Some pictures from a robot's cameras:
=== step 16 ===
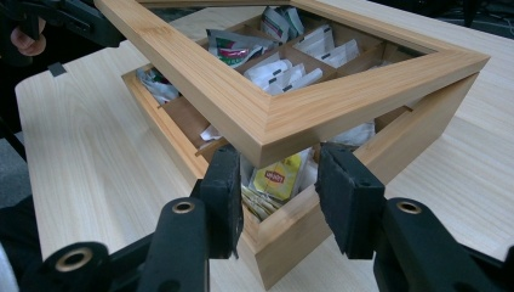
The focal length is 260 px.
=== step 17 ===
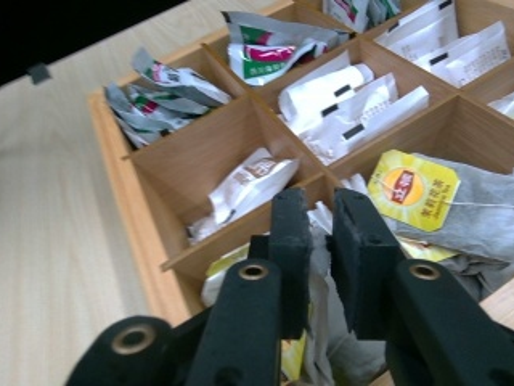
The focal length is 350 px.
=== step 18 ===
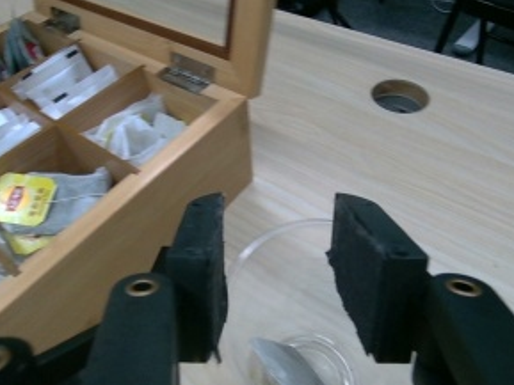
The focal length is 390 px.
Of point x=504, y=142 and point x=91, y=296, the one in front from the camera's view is point x=91, y=296.
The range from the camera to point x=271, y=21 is 8.5 in.
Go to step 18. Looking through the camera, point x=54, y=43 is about 11.9 in away.
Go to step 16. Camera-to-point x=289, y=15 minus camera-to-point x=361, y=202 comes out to 8.9 in.
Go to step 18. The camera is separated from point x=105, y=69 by 10.6 in.
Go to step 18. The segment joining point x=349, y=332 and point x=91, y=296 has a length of 5.4 in.
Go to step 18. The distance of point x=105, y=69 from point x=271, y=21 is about 5.0 in.
